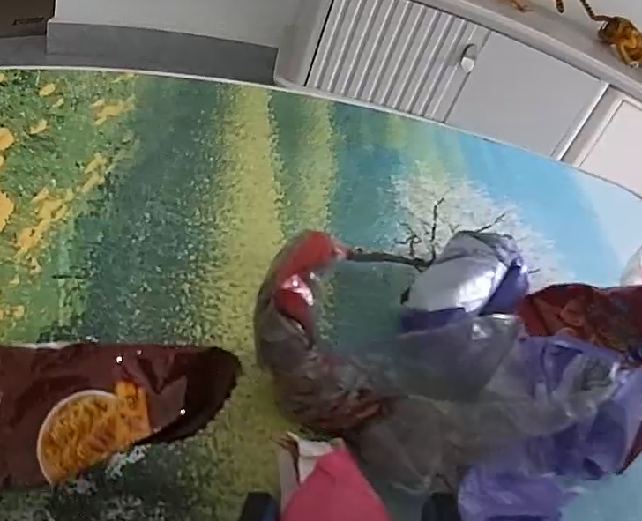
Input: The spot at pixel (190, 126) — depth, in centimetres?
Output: It's about 25.8 centimetres away.
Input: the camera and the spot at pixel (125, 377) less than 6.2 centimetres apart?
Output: no
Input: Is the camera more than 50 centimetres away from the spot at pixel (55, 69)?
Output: no
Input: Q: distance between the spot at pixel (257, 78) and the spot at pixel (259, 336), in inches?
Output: Best guess: 48.9 inches.
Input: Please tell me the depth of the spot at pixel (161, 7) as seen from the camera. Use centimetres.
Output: It's roughly 117.6 centimetres from the lens.
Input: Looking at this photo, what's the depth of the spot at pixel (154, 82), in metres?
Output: 0.281 metres.
